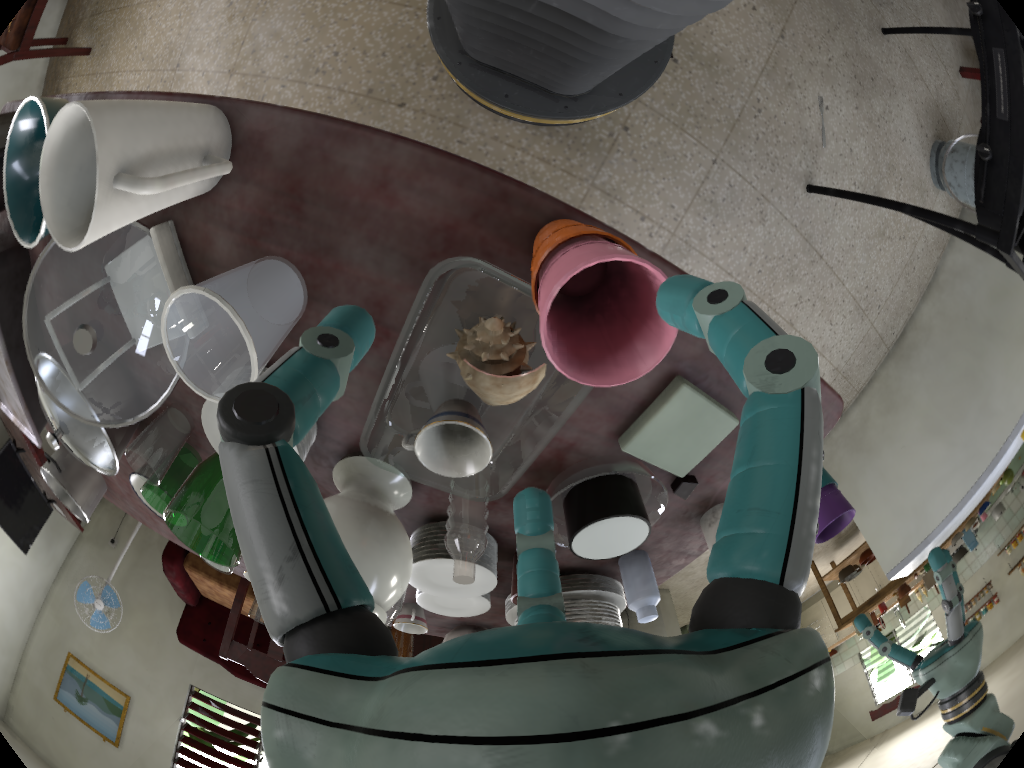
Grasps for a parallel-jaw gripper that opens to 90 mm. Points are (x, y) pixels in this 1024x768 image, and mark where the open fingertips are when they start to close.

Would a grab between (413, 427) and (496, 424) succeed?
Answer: Yes

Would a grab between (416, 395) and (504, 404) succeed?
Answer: No

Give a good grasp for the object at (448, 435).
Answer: [[414, 425], [497, 437]]

